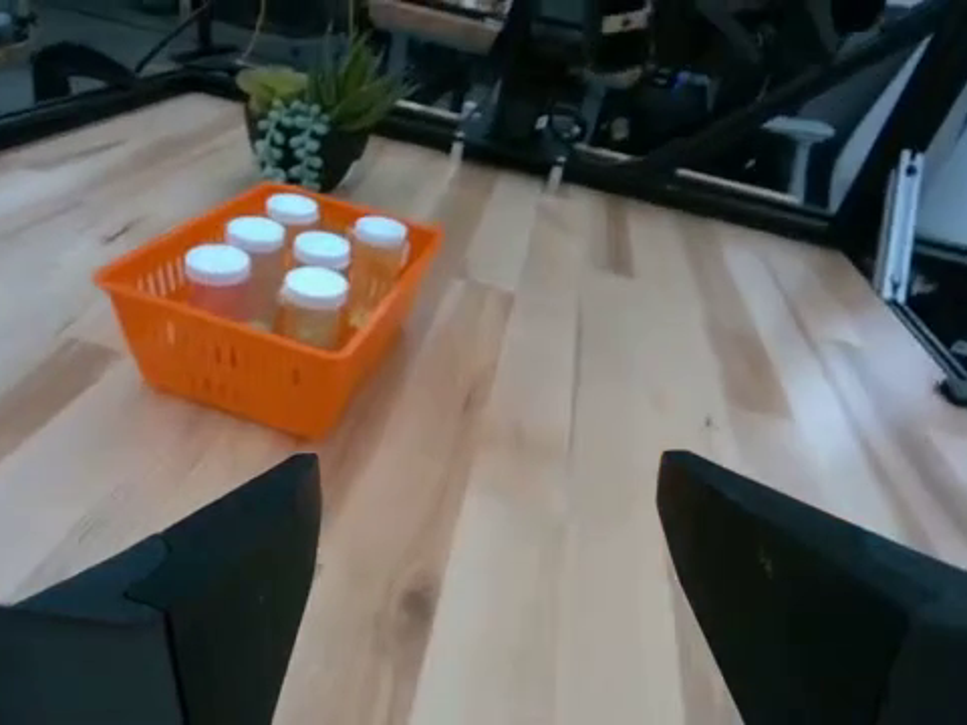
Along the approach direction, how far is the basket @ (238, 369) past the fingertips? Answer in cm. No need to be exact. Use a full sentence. Ignoring sideways offset, the basket @ (238, 369) is ahead of the fingertips along the gripper's pointing direction by 15 centimetres.
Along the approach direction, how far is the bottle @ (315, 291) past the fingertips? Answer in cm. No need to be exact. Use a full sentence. Ignoring sideways offset, the bottle @ (315, 291) is ahead of the fingertips along the gripper's pointing direction by 17 centimetres.
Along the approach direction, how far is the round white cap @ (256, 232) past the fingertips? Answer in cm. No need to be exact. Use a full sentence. Ignoring sideways offset, the round white cap @ (256, 232) is ahead of the fingertips along the gripper's pointing direction by 21 centimetres.
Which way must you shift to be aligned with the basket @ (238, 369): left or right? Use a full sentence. The lateral correction needed for the basket @ (238, 369) is to the left.
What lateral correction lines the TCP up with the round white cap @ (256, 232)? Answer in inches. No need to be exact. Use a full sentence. Measured left/right from the fingertips, the round white cap @ (256, 232) sits 4 inches left.
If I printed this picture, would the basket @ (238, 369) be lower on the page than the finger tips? No.
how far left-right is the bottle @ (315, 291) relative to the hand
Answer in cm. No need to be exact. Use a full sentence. The sideways correction needed to align the end effector with the bottle @ (315, 291) is 6 centimetres left.
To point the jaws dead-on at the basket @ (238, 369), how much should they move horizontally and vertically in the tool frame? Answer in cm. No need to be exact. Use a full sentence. In the tool frame, pointing the fingers straight at the basket @ (238, 369) calls for a shift of 9 centimetres left and 4 centimetres down.
